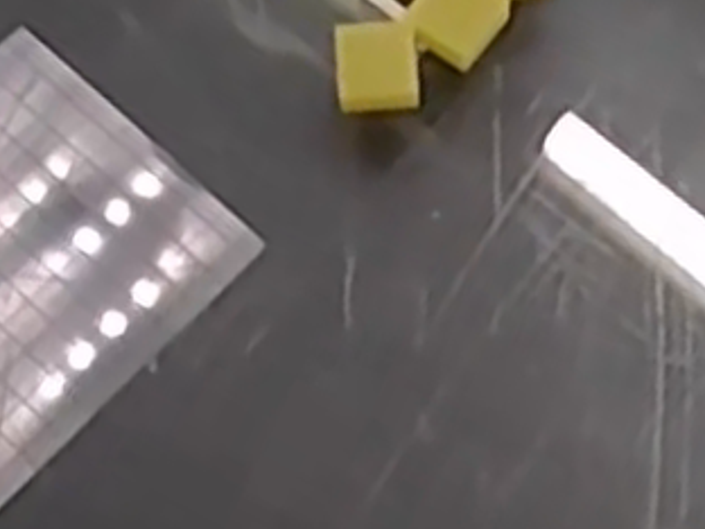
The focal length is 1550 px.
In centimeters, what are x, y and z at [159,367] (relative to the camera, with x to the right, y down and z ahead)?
(-31.4, 16.7, 259.2)

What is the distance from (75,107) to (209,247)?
361 mm

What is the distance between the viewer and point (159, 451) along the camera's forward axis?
8.570ft

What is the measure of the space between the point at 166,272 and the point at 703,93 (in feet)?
5.54

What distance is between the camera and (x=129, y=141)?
8.660 feet

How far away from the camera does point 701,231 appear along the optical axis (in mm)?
848

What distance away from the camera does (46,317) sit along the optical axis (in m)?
2.69

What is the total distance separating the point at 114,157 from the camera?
107.33 inches

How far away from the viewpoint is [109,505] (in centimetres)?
263.9

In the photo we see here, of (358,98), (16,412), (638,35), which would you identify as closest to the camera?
(358,98)

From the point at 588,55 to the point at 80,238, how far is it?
1.86 m

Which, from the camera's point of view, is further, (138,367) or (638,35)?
(138,367)

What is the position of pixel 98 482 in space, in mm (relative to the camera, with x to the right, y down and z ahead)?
(-418, 359, 2642)

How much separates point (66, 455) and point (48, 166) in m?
0.50

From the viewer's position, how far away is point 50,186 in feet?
8.93

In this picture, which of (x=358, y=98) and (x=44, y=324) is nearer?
(x=358, y=98)

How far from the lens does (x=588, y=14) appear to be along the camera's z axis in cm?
97.8

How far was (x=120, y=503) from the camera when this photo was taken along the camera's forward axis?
103.75 inches

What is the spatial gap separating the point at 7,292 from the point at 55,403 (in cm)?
22.9

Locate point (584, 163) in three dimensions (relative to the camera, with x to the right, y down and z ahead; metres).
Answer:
(0.132, -0.057, 0.876)

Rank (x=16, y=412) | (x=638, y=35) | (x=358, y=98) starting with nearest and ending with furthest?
(x=358, y=98)
(x=638, y=35)
(x=16, y=412)

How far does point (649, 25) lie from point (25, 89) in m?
1.90
